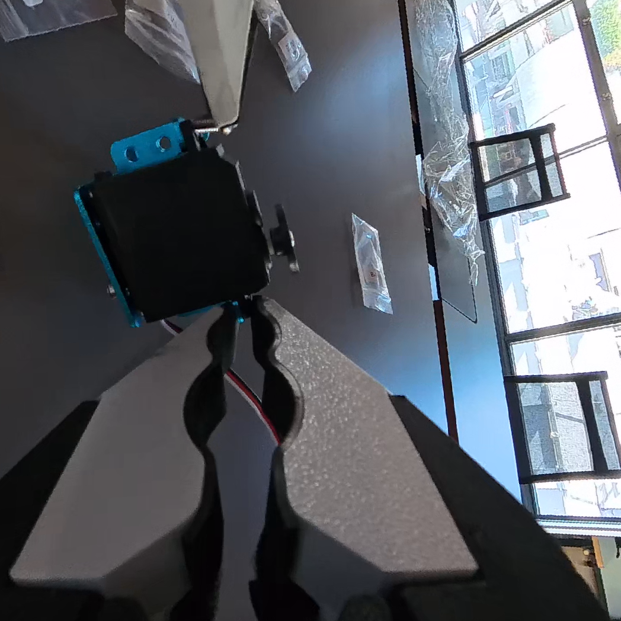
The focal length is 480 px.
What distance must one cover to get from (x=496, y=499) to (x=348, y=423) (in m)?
0.027

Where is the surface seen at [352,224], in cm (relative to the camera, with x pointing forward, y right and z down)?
(32.4, 2.5, -5.4)

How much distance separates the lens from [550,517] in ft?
9.770

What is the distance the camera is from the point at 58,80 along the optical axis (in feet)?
0.531

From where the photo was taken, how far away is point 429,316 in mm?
402

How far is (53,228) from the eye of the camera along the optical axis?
145 millimetres

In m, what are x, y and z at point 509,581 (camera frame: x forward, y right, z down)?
(0.065, 0.026, 0.036)

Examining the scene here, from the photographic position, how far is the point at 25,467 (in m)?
0.073

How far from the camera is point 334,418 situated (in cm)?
9.0

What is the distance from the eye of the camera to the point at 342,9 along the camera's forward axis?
0.400m

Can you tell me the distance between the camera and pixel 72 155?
159 mm

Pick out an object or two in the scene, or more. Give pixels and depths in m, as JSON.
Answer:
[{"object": "black servo", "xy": [181, 234], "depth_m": 0.127}, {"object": "blue metal bracket", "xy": [144, 148], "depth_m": 0.137}]
